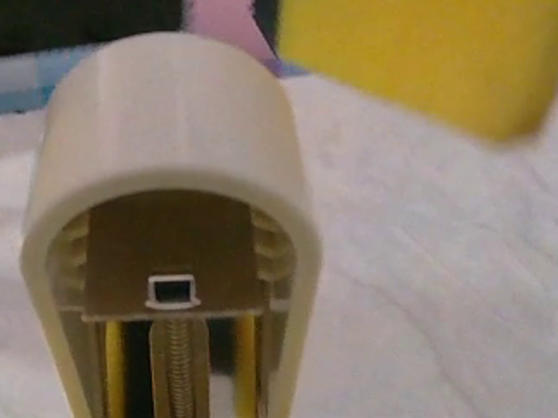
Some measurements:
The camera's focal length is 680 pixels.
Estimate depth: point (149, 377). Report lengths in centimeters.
About 7.7 cm from the camera.
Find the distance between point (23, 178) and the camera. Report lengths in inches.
Point (23, 178) sits about 21.9 in away.
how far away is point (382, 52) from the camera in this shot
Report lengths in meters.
Depth: 0.078 m.
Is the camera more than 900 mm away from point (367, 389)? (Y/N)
N
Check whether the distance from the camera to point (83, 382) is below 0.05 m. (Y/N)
N
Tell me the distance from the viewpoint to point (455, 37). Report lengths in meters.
The depth is 0.064 m.
